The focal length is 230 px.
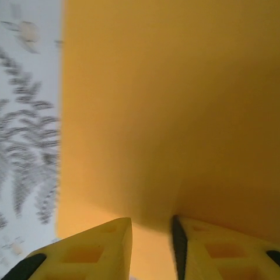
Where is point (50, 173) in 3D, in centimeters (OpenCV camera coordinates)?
(-4.4, 1.7, 11.6)

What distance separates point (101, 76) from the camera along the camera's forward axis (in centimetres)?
8.3

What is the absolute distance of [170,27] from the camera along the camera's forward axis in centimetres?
6.6

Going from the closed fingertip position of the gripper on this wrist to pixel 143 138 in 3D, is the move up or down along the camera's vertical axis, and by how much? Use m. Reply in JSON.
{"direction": "up", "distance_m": 0.036}

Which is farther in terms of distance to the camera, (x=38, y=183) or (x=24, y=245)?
(x=24, y=245)

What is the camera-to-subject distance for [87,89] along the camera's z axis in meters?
0.088

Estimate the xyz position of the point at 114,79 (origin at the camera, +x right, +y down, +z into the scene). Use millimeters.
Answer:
(-9, -21, 81)

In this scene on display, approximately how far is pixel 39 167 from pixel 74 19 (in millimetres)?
73

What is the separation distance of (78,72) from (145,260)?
0.289ft

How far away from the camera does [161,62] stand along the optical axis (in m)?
0.071

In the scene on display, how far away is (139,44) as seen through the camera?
72mm

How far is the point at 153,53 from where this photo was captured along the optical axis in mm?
71

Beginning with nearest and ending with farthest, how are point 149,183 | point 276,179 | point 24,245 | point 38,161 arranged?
point 276,179, point 149,183, point 38,161, point 24,245

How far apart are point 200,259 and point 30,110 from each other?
0.304 feet

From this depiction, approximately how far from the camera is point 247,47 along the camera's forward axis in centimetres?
5.9

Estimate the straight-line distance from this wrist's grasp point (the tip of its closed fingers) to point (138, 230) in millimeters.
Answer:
12

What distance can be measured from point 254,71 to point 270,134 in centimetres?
1.9

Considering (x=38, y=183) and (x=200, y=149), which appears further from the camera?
(x=38, y=183)

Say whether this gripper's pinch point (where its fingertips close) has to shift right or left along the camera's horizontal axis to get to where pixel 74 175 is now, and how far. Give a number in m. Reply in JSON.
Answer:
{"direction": "left", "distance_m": 0.037}

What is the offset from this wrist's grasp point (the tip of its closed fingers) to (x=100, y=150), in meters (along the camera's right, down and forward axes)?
(-0.022, -0.031, 0.002)

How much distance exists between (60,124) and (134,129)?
37 millimetres

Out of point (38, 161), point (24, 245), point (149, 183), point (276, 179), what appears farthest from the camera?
point (24, 245)

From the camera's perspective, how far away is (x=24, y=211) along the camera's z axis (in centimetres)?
13.9

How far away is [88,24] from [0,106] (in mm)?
67

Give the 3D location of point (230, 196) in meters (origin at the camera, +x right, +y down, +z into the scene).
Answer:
(0.031, 0.019, 0.076)

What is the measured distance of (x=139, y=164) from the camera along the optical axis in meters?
0.088

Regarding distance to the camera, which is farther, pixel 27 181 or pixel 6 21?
pixel 27 181
